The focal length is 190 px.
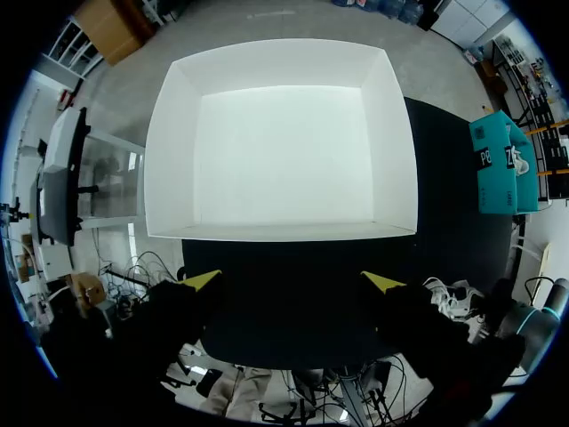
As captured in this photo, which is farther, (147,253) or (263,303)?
(147,253)

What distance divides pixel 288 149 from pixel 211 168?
15.9 cm

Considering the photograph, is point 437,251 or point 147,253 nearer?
point 437,251

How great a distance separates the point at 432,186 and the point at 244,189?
42.5 centimetres

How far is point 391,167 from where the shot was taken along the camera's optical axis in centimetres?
27.0

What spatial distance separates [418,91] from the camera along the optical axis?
1.10 m

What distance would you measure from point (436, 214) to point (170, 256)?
1.52m

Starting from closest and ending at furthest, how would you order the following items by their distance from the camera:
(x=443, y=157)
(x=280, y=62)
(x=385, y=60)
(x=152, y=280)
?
(x=385, y=60)
(x=280, y=62)
(x=443, y=157)
(x=152, y=280)

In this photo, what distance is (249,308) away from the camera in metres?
0.35

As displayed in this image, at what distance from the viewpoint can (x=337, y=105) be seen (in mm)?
345

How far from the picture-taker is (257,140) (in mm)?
346

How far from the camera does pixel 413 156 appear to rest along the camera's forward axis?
0.674 feet

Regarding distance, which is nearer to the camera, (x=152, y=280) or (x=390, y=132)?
(x=390, y=132)

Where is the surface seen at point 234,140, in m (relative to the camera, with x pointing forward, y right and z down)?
(0.346, -0.114, -0.135)

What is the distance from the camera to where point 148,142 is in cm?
20.6

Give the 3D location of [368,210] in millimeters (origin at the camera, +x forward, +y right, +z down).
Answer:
(347, 152, 6)

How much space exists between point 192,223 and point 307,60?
389 millimetres

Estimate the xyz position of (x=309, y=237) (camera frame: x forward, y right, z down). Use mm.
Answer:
(215, 22, 36)

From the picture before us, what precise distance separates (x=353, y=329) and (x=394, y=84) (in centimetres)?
49.7

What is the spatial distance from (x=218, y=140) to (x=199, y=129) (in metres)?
0.06

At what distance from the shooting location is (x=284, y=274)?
35.1 cm

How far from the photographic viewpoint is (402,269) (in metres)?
0.35

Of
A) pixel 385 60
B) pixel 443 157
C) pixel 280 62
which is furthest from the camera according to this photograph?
pixel 443 157
